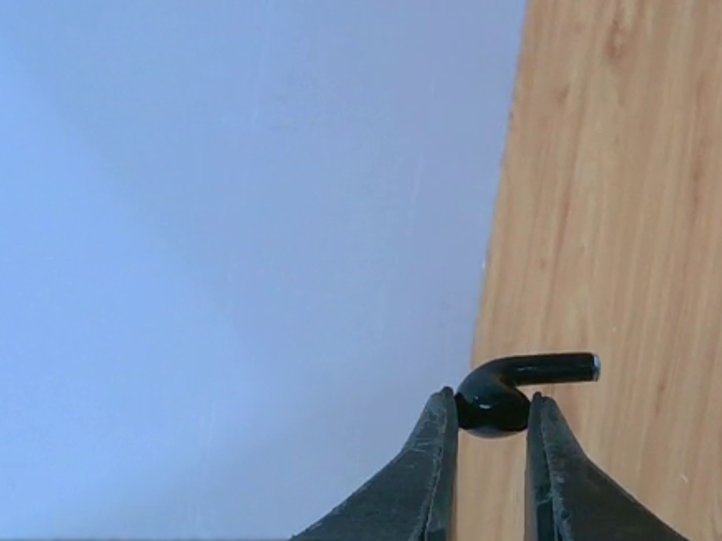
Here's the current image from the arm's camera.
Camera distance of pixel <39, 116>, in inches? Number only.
22.6
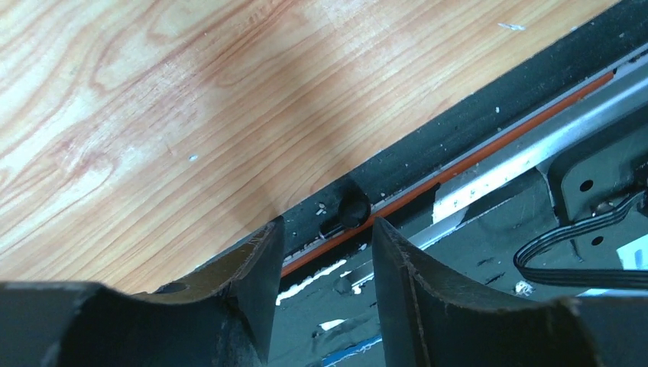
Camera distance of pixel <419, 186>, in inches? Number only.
6.2
